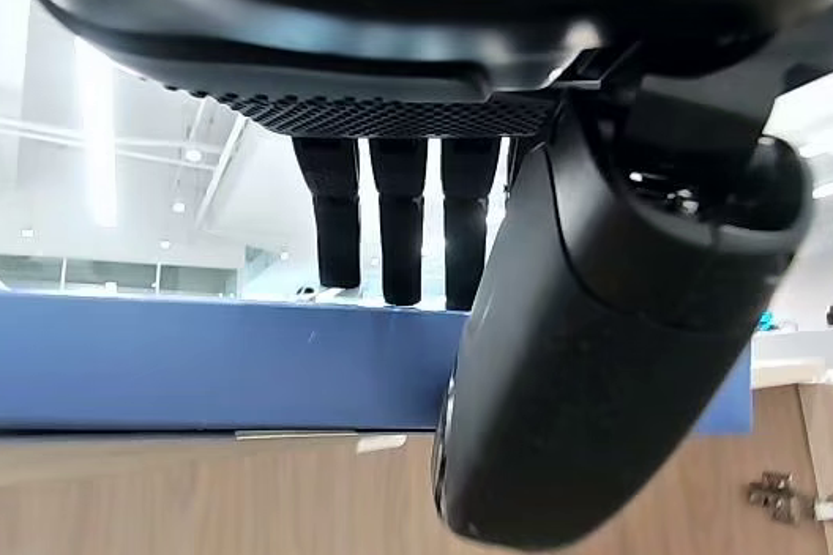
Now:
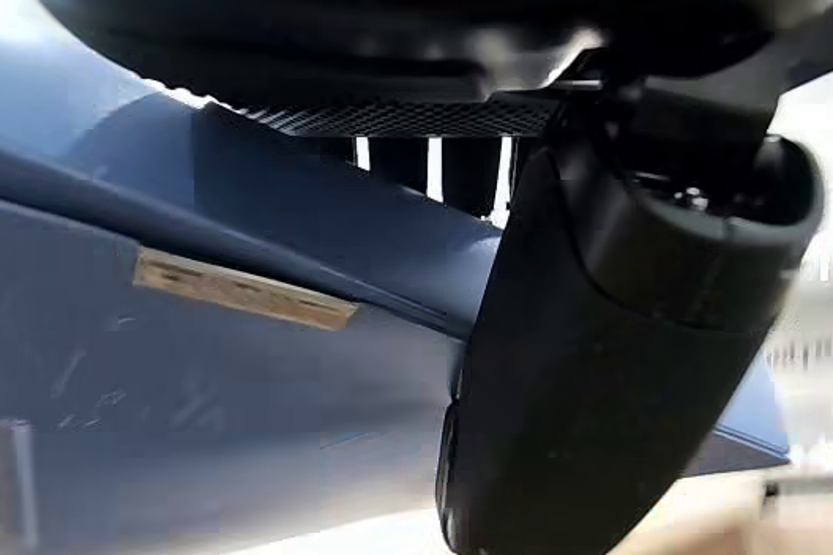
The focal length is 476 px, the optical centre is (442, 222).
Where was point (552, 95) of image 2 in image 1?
on the gripper
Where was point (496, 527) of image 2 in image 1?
on the gripper
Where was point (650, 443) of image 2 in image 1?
on the gripper
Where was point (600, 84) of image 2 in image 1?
on the gripper
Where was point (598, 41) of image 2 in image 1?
on the gripper
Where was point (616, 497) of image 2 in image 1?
on the gripper
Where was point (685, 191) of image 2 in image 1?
on the gripper
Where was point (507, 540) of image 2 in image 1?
on the gripper
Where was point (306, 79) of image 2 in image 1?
on the gripper
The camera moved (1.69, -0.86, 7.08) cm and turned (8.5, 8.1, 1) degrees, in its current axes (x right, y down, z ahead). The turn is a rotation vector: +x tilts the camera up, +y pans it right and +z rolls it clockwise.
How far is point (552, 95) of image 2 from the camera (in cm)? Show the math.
Match in image 1: it moves with the camera, so can't triangulate
Estimated depth ≈ 7.3 cm
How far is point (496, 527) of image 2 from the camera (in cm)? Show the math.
Match in image 1: it moves with the camera, so can't triangulate
Estimated depth ≈ 8.0 cm
